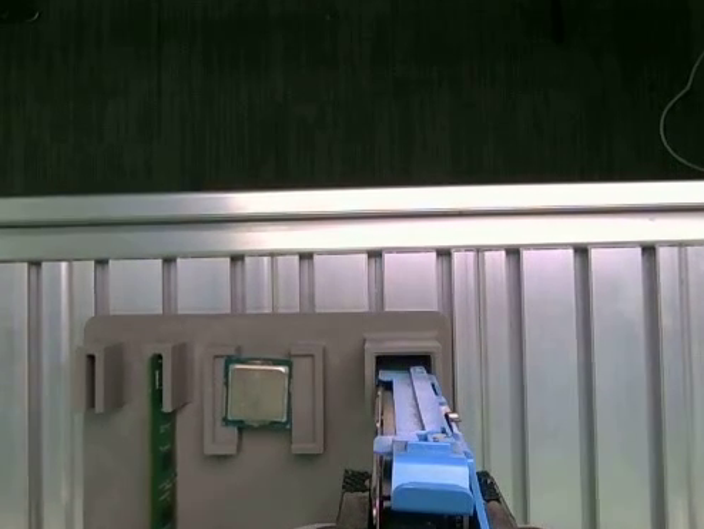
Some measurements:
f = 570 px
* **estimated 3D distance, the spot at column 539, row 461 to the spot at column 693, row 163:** 1056 millimeters
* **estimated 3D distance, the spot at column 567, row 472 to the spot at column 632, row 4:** 1151 millimeters
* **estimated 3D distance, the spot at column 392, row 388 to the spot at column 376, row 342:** 72 millimeters
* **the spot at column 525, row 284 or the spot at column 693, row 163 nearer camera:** the spot at column 525, row 284
